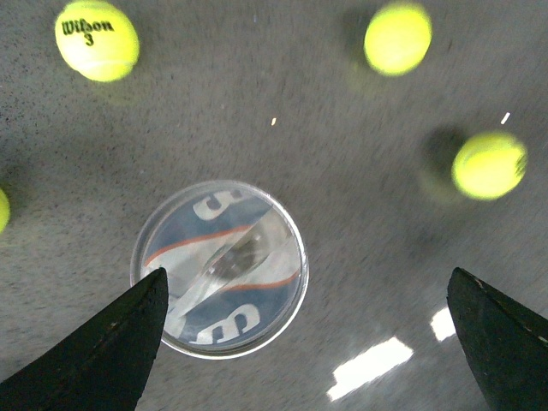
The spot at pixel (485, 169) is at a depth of 34.4 centimeters.
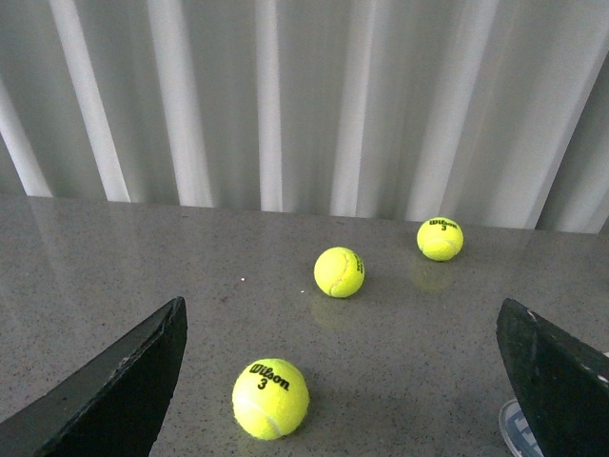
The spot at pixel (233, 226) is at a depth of 66.6 centimeters.
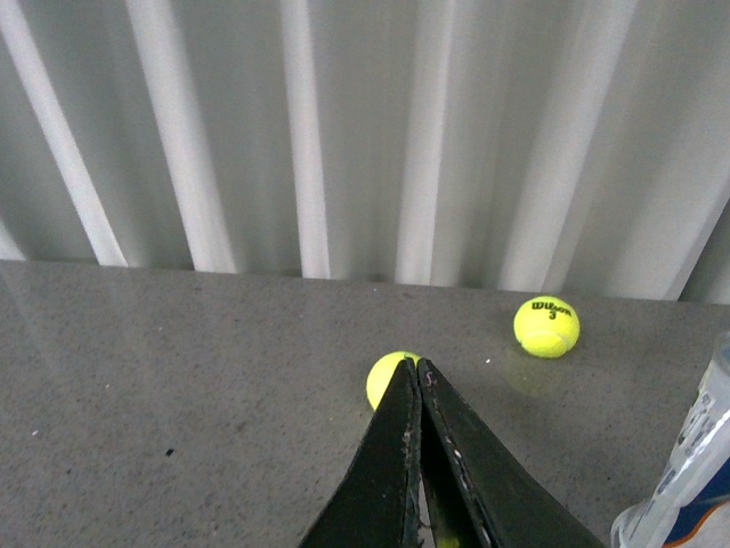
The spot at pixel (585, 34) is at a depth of 44.1 centimeters.
